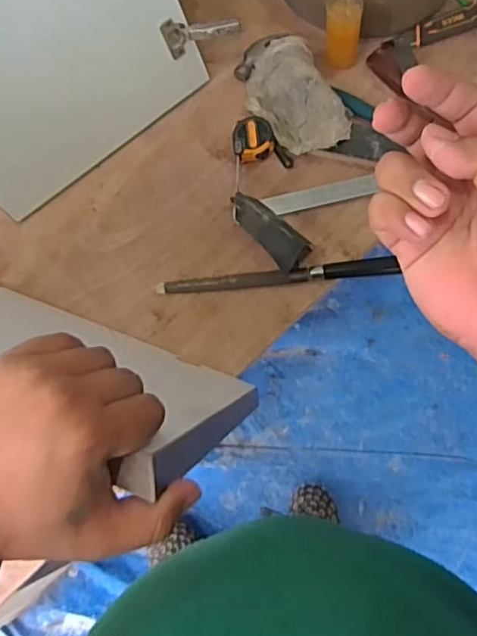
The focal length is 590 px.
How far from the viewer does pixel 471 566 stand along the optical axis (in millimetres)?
1251

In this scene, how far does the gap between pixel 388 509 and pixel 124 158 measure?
3.017 ft

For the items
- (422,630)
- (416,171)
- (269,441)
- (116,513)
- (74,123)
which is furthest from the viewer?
(269,441)

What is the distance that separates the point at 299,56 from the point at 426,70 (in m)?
0.61

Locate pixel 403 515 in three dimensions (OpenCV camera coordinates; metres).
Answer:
(0.353, 0.410, 1.297)

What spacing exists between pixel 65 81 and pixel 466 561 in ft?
3.84

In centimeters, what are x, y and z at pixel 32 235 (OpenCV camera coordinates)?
(-27.8, -11.7, 83.4)

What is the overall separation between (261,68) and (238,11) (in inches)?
5.46

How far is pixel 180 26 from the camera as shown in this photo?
2.488ft

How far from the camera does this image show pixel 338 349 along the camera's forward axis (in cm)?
137.5

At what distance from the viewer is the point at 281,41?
2.686 ft

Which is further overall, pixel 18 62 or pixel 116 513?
pixel 18 62

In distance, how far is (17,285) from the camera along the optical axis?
81.9 cm

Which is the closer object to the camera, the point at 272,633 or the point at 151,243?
the point at 272,633

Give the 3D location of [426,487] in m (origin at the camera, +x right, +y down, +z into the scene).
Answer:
(0.407, 0.357, 1.298)

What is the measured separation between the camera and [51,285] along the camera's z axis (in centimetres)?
81.9

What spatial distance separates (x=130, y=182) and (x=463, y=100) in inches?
25.03

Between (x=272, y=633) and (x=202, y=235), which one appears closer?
(x=272, y=633)

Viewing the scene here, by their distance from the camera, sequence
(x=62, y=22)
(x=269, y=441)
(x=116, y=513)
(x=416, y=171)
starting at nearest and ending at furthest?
1. (x=416, y=171)
2. (x=116, y=513)
3. (x=62, y=22)
4. (x=269, y=441)

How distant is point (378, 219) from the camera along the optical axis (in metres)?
0.27

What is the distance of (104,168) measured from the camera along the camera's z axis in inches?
33.20

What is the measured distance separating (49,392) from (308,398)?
109.5 centimetres

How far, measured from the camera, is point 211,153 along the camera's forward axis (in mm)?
841
